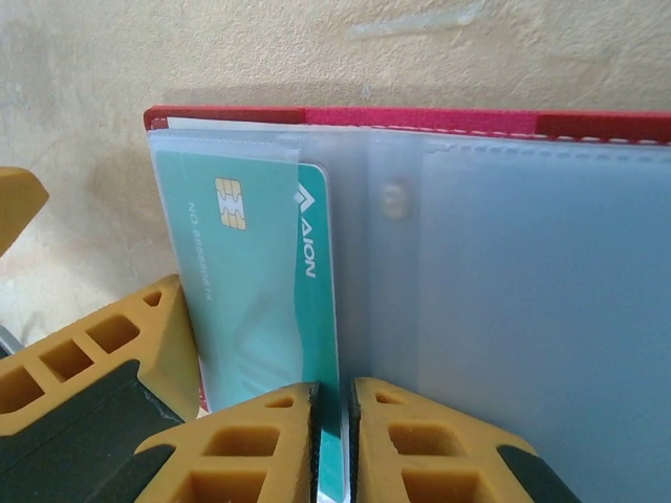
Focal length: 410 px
distance camera the teal-green credit card at 252,283

9.7 centimetres.

Is it the case that point 401,403 is closer to the camera than point 174,240? (yes/no)

Yes.

In this picture, how far from the camera is point 510,402?

7.4 centimetres.

Checking: how far is point 502,447 from my camera right now?

6.3 centimetres.

Of point 217,215 and point 301,469, which is a longer way from the camera?

Point 217,215.

Using depth, how far is the teal-green credit card at 252,283 from point 401,403?

4.3 centimetres.

